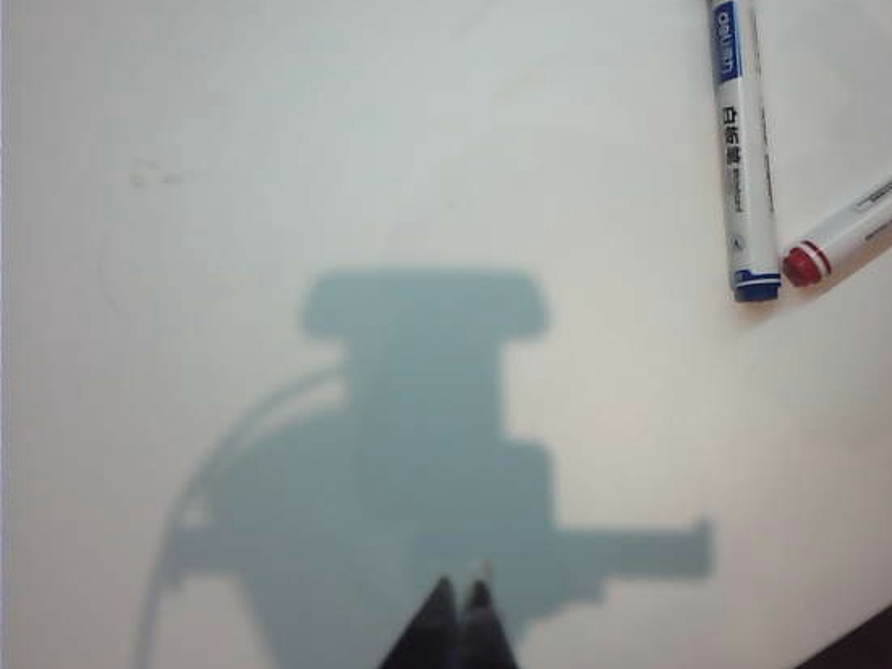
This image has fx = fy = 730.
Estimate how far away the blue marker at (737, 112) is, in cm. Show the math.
Physical span ~ 1.6 cm
Endpoints: (717, 114), (764, 110)
Span in the image = sqrt((764 - 717)**2 + (114 - 110)**2) = 47 px
Distance = focal length * physical span / span in the image = 730 * 1.6 / 47 = 24.9 cm
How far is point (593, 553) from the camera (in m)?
0.268
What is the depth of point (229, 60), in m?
0.289
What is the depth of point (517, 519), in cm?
27.0
